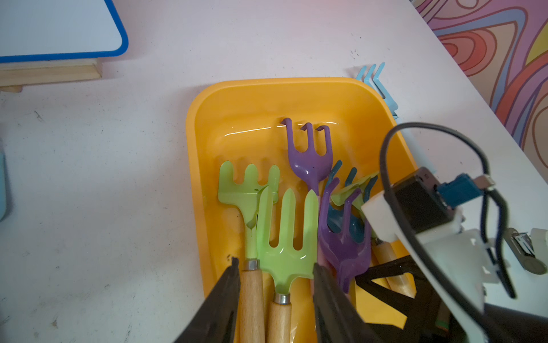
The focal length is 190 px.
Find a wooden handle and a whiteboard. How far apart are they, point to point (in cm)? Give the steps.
Wooden handle: at (280, 311), depth: about 18.9 cm
Whiteboard: at (61, 38), depth: about 18.2 cm
Offset in the image plane: about 32.5 cm
Depth offset = 18.9 - 18.2 = 0.7 cm
Total distance = sqrt(offset in the image plane^2 + depth offset^2) = sqrt(32.5^2 + 0.7^2) = 32.5 cm
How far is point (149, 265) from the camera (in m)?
0.189
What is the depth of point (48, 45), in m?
0.182
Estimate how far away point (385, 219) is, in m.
0.135
